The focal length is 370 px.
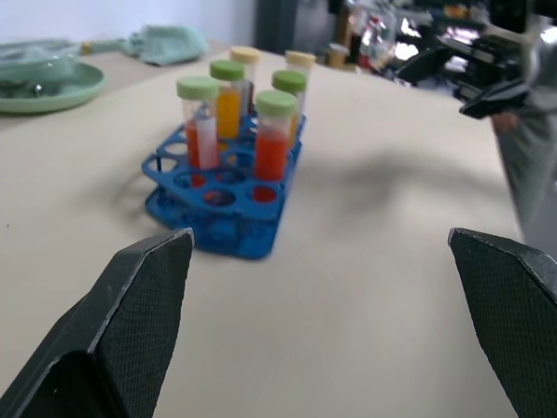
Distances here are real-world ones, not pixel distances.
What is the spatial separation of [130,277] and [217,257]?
0.26 m

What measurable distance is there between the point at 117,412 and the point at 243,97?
1.298 feet

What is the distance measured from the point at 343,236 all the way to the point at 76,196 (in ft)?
0.87

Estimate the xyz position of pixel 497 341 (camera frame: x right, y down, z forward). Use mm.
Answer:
(47, 29, 78)

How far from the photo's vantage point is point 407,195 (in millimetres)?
436

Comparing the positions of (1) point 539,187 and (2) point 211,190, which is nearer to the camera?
(2) point 211,190

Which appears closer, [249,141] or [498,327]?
[498,327]

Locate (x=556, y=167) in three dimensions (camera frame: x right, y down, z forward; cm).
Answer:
(70.9, -10.6, 91.8)

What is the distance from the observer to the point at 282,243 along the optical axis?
34.8 centimetres

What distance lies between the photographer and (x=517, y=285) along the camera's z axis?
72 millimetres

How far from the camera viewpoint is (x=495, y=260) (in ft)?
0.26

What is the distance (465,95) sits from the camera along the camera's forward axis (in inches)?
15.36

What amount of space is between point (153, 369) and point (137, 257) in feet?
0.07

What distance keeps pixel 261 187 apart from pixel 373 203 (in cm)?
14.8

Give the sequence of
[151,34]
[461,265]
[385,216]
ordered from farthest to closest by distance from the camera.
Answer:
[151,34] → [385,216] → [461,265]

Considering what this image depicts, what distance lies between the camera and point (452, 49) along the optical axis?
384 millimetres

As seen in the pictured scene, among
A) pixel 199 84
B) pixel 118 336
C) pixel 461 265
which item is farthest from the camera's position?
pixel 199 84

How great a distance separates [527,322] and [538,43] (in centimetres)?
37.7

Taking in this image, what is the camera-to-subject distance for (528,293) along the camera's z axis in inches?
2.68

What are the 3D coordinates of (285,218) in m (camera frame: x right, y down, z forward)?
(0.007, 0.010, 0.380)

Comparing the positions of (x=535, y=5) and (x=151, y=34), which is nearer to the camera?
(x=535, y=5)

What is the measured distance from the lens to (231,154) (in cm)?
37.2

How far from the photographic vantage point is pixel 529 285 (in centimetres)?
6.8
